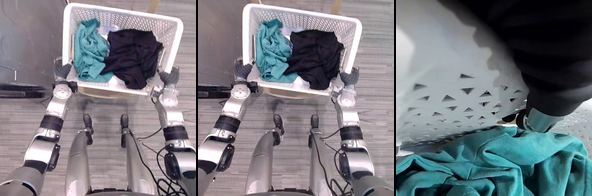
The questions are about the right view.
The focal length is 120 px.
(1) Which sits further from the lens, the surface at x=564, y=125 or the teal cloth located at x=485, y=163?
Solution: the surface at x=564, y=125
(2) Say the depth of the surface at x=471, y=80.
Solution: 6.3 cm
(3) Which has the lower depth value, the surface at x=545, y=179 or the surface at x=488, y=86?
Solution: the surface at x=488, y=86
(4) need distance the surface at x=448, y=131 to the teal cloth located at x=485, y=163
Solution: 4.7 cm
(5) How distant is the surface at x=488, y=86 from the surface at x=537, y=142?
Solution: 9.0 cm
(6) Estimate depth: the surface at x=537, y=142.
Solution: 12.5 cm
